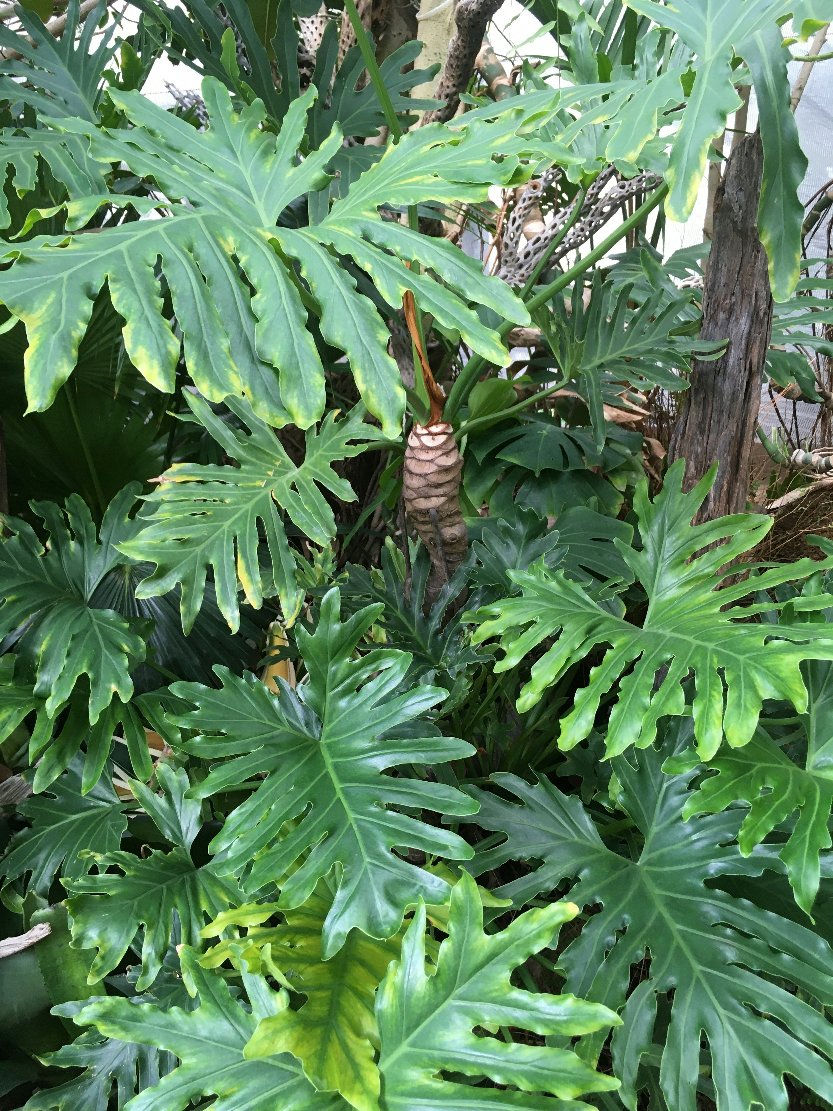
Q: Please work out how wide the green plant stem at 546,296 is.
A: 0.02 m
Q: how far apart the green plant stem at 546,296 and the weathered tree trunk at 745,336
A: 0.35 m
